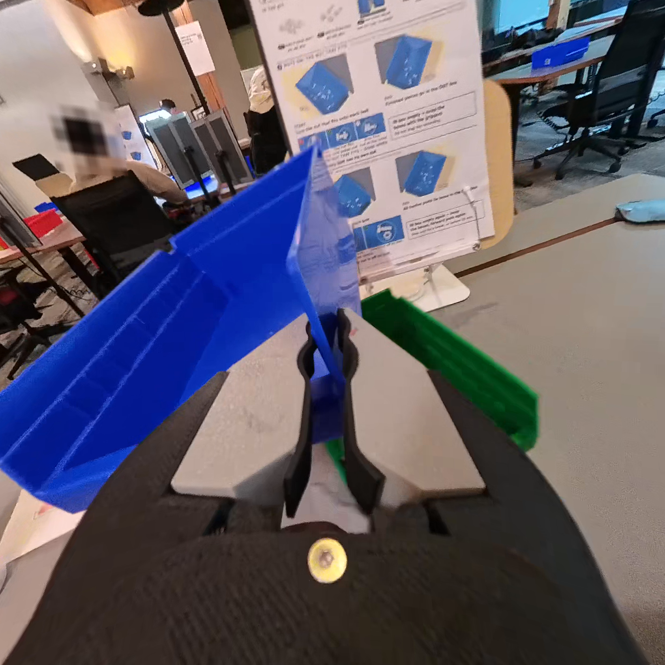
The camera's distance to the surface at (426, 99) comes out to 45.6 cm.
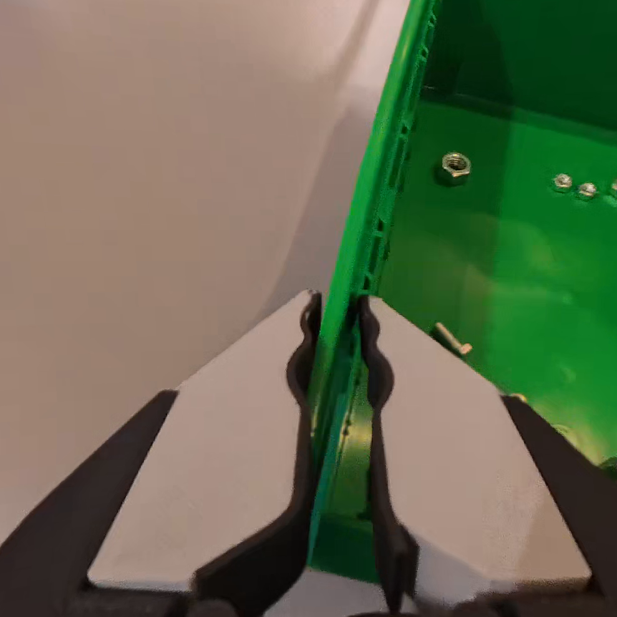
The camera's distance to the surface at (240, 506) comes out to 7.2 cm.
